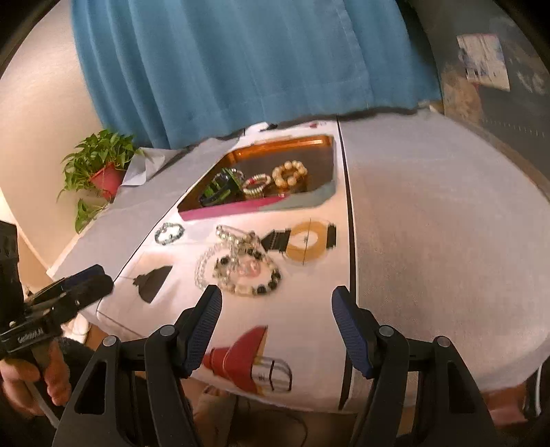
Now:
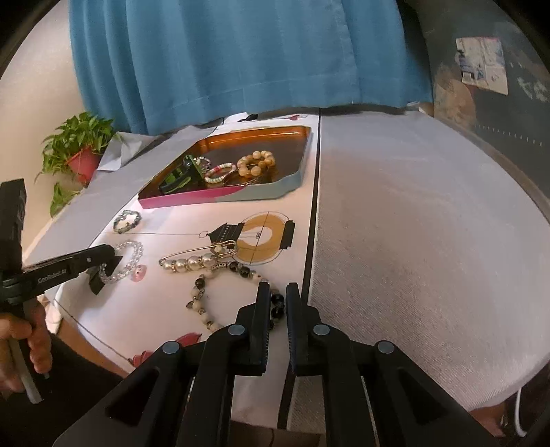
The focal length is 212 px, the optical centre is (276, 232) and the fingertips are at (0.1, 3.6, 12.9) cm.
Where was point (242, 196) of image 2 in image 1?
[282, 205]
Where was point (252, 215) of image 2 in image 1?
[296, 222]
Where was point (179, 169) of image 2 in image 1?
[215, 181]
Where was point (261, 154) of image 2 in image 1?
[293, 164]
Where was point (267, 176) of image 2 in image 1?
[303, 185]
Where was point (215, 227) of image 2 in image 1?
[263, 234]
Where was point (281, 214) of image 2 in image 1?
[323, 219]
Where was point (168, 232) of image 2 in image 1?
[216, 241]
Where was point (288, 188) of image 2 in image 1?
[326, 196]
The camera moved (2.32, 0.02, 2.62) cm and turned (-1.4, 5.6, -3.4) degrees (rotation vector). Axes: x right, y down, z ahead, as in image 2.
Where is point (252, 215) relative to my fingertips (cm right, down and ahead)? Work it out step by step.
Match in image 1: (296, 222)
Lens distortion: small
Without the rotation = (296, 222) rotated by (1.4, -5.6, 3.4) degrees = (276, 217)
Shift in x = 276 - 252 = 24 px
Pixels from centre = 276 - 276 = 0 px
Depth = (focal length * move right - pixels from centre * move ahead) / shift = (212 * 2.32 - 0 * 2.62) / 24 = (491.84 - 0) / 24 = 491.84 / 24 = 20.5 cm
Right of the camera = (x - centre x) * depth / focal length = (252 - 276) * 20.5 / 212 = -2.3 cm
Down from the camera = (y - centre y) * depth / focal length = (215 - 232) * 20.5 / 212 = -1.6 cm
Offset = (right, down, depth) - fingertips = (-2.3, -1.6, 20.5) - (0.1, 3.6, 12.9) = (-2.4, -5.2, 7.6) cm
Between the fingers? no
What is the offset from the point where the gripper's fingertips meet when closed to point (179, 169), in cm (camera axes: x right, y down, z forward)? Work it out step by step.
Match in image 1: (215, 181)
Lens distortion: too large to triangulate
Depth by eye: about 29.3 cm
Right of the camera: about -14.9 cm
Down from the camera: about -9.8 cm
Offset = (right, down, depth) - fingertips = (-14.9, -9.8, 29.3) - (0.1, 3.6, 12.9) = (-15.0, -13.4, 16.4) cm
Between the fingers? no
